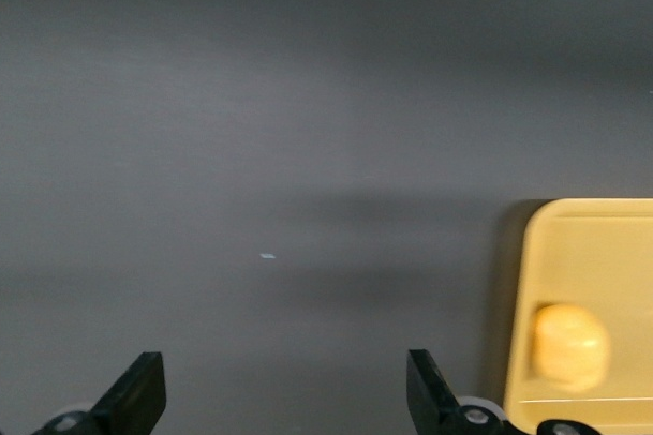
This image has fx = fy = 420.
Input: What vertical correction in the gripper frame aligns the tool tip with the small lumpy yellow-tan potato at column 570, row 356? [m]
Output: 0.091 metres down
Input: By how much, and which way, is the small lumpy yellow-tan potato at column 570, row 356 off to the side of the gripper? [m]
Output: 0.262 metres to the right
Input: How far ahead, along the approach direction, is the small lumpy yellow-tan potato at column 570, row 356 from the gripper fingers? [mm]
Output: 232 millimetres
